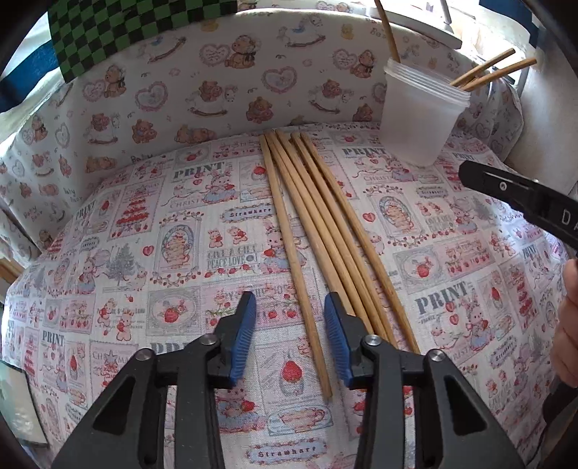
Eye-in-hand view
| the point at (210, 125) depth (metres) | 0.212 |
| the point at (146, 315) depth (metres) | 0.123 |
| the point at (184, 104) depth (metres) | 0.179 |
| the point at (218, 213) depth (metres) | 0.170 |
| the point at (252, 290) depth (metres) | 0.135 |
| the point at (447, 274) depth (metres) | 0.137 |
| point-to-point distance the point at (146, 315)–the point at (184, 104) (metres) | 0.200 |
